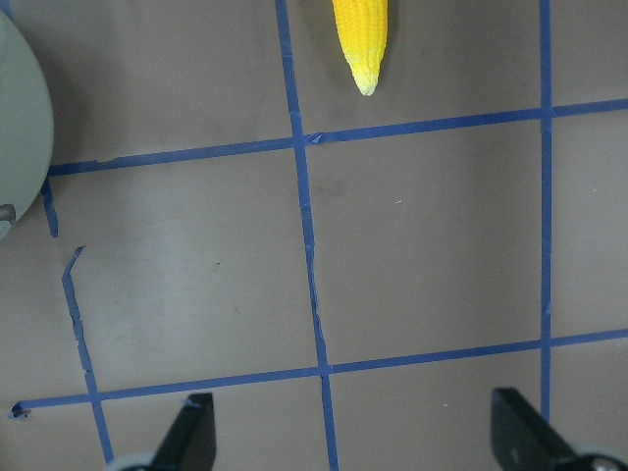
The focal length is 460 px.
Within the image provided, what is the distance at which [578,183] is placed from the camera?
44.9cm

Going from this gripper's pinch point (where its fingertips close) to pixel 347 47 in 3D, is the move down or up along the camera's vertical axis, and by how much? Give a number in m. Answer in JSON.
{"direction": "up", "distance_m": 0.217}

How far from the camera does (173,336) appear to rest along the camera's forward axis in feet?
1.540

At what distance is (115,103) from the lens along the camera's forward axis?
417mm

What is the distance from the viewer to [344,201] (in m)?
0.445

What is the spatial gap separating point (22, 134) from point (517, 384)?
0.543 meters

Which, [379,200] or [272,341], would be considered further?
[272,341]

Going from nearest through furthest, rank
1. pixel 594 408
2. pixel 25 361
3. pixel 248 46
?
pixel 248 46 < pixel 25 361 < pixel 594 408

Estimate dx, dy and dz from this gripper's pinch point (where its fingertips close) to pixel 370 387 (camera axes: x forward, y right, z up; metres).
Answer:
(0.329, 0.047, -0.104)

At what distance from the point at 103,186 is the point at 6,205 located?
0.086 m

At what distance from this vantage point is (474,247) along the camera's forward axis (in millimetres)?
460

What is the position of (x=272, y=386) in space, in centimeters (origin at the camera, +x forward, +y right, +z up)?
(48.5, -4.6, -15.9)

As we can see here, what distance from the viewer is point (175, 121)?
1.387 ft

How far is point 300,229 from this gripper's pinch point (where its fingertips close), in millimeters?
297

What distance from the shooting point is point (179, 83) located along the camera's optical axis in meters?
0.415

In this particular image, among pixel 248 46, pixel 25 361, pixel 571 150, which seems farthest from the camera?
pixel 25 361

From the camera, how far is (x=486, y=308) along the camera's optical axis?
47.5cm

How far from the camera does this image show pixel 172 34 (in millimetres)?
406

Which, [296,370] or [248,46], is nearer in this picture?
[248,46]

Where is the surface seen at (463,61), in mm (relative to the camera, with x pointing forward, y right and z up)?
(419, 137, 162)

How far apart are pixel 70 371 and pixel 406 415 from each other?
361mm

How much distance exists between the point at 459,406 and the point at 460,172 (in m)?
0.256

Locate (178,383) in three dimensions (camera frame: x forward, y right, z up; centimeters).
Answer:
(48.1, -14.5, -15.4)

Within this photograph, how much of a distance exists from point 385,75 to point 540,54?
145mm

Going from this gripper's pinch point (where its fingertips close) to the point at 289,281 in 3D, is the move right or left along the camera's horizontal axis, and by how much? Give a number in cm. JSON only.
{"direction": "left", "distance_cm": 3.8}

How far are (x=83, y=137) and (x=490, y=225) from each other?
0.399 m

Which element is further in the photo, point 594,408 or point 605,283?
point 594,408
